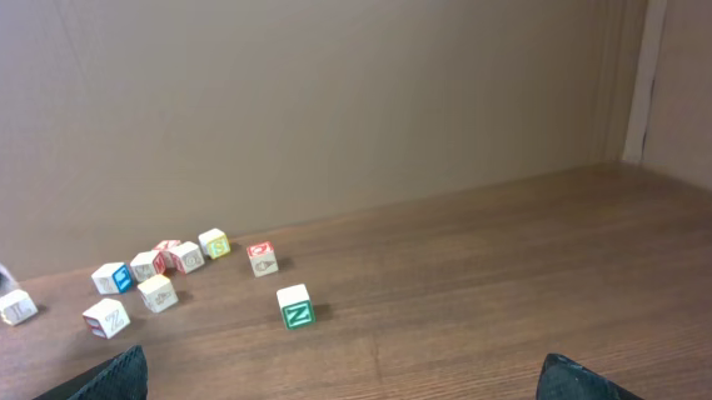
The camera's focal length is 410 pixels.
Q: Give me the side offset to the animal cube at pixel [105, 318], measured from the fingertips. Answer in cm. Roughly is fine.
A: left: 26
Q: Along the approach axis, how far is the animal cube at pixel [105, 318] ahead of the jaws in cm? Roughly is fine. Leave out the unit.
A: 28
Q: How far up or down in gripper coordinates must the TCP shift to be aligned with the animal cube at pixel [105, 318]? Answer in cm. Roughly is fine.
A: down: 20
